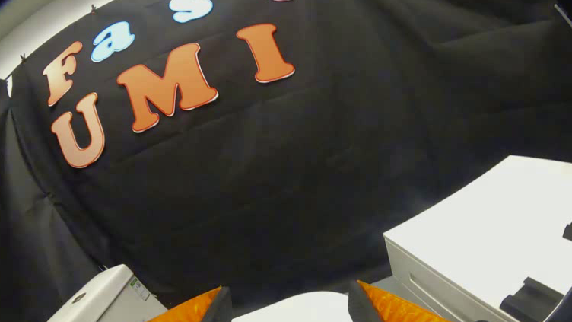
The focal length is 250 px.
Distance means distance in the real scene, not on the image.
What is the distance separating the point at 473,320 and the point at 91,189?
1.405 metres

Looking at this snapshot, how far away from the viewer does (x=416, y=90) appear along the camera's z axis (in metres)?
1.005

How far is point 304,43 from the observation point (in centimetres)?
100.6

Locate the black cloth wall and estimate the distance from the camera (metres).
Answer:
(326, 157), 1.051 metres

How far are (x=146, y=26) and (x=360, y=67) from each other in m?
1.039

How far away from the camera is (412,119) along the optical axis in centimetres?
104.0

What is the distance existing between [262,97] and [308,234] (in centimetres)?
71.3

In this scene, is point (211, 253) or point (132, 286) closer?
point (132, 286)

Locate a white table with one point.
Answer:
(501,240)

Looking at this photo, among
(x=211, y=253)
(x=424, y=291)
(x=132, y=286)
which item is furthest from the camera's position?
(x=211, y=253)

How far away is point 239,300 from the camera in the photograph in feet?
3.648

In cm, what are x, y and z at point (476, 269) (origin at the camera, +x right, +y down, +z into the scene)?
(28.1, 17.0, 24.9)

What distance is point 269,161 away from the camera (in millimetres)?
1023

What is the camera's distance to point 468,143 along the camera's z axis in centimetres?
101.1

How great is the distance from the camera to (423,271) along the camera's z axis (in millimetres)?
346

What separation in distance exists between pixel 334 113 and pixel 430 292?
0.865m

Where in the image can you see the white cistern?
(87, 305)

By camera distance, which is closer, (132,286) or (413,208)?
(132,286)

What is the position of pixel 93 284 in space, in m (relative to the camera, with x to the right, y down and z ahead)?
(-0.495, 0.334, 0.410)

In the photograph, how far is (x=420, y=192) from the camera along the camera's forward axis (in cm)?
109.1
